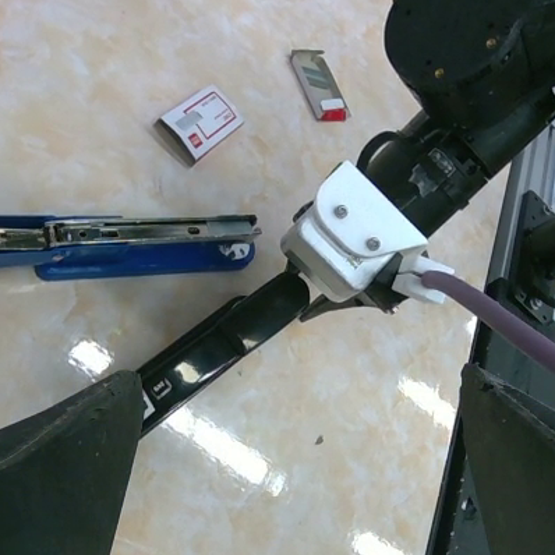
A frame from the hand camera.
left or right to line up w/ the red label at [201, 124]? Left
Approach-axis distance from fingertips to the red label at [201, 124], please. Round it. 29 centimeters
